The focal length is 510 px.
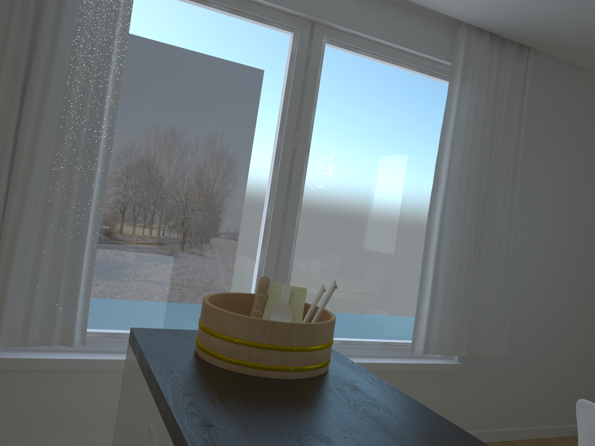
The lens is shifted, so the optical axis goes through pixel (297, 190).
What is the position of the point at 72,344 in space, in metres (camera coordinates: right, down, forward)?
(-1.00, 0.69, 2.30)

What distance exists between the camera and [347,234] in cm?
313

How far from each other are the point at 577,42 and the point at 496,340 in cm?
201

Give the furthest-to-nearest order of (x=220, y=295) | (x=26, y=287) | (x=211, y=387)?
(x=26, y=287) > (x=220, y=295) > (x=211, y=387)

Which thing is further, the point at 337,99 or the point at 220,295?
the point at 337,99

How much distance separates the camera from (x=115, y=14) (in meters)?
2.39

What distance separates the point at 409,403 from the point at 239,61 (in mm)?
2085

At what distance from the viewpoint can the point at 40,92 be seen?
7.39 ft

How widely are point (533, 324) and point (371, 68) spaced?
2.18 metres

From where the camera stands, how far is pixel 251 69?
2846mm

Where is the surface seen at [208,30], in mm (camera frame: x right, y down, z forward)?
(-472, -853, 2740)

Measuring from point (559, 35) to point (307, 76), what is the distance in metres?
1.64

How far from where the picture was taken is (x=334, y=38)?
3.02 metres

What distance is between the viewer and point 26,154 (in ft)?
7.27

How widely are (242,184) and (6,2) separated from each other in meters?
1.37

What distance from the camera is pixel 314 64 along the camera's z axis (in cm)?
297

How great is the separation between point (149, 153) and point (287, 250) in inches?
36.5

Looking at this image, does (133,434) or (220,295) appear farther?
(220,295)

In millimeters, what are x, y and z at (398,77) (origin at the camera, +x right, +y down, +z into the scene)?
(639, -717, 3261)

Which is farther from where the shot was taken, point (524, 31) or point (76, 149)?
point (524, 31)

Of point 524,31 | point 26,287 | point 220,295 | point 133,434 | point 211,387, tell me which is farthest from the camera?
point 524,31

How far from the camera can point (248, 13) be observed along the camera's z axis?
110 inches

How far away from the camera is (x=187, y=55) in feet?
8.84
